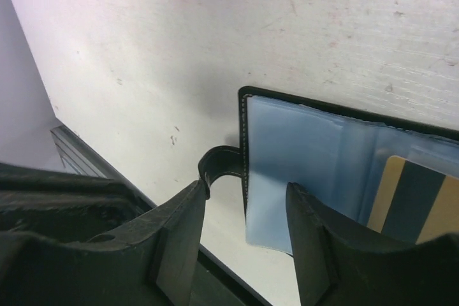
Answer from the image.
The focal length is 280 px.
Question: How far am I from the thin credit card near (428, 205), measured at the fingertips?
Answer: About 8.4 cm.

